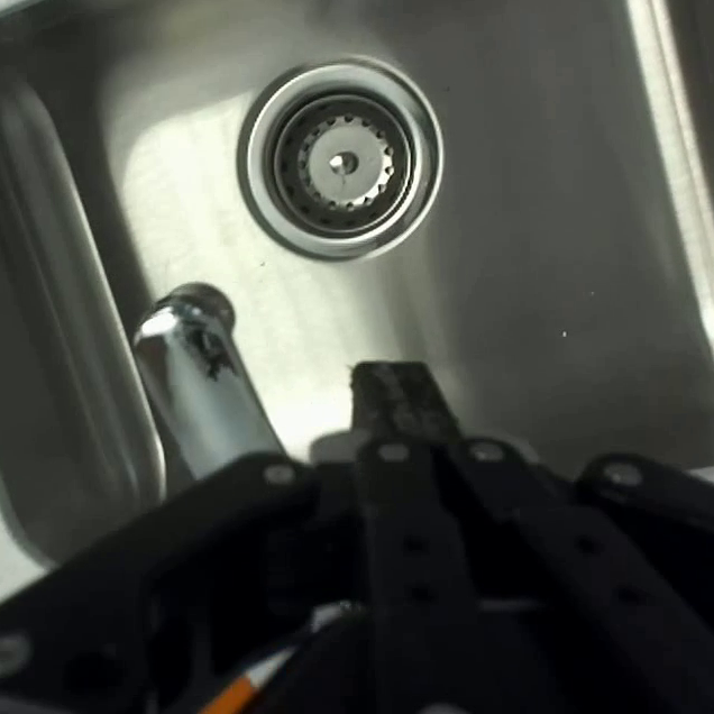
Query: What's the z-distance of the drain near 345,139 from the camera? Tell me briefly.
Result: Depth: 50.2 centimeters.
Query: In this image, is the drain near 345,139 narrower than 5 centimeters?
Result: no
